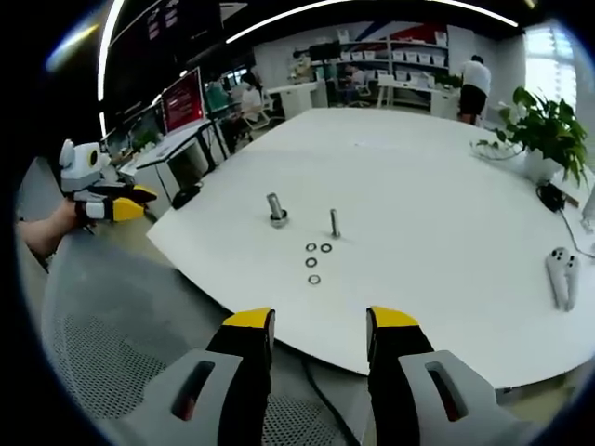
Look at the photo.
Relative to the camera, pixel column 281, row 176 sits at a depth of 52.4 cm.
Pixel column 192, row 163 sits 188.3 cm from the camera.
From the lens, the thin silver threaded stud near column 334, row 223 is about 31.5 cm away.
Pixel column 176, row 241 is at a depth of 40.8 cm.
